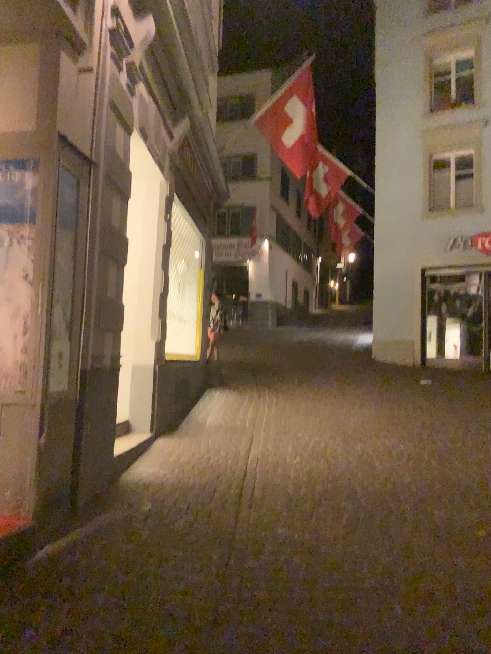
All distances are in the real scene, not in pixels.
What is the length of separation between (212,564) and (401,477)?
7.56 ft

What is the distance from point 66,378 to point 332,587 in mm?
2037

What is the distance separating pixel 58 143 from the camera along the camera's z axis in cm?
339

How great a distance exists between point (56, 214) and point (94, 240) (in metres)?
0.52

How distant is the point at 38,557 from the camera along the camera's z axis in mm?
3055

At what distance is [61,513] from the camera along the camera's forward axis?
3.49 meters

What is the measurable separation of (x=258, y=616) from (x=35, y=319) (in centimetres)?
208

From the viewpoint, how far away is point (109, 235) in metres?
4.08

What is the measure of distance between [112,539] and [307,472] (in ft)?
6.83

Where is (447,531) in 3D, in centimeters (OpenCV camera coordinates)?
(140, 146, 376)

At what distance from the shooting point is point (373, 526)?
3.81m

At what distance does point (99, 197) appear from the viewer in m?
3.89

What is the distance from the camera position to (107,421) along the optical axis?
423 centimetres

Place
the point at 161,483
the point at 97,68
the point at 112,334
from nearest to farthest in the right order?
the point at 97,68, the point at 112,334, the point at 161,483

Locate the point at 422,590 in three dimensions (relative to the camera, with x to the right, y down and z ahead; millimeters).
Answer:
(955, 1456, 2934)

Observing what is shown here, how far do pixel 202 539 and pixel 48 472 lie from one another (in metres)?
1.05

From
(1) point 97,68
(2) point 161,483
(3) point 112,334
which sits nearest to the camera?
(1) point 97,68

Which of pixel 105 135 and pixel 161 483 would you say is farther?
pixel 161 483

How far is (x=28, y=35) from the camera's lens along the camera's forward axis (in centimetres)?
333

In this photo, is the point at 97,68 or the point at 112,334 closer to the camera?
the point at 97,68

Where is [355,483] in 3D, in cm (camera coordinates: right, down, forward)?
(96, 141, 472)

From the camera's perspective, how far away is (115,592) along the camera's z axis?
2.75 m

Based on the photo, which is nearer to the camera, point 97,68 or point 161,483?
point 97,68
